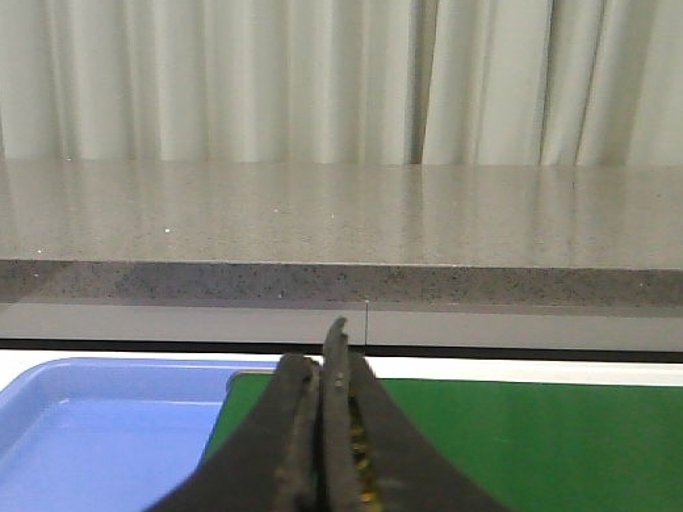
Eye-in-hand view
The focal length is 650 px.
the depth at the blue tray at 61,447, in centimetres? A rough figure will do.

46 cm.

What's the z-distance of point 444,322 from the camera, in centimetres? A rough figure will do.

61 cm.

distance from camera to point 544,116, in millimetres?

990 mm.

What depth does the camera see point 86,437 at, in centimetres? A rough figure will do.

47 cm.

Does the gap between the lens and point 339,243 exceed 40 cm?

Yes.

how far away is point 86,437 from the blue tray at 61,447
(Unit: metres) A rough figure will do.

0.02 m.

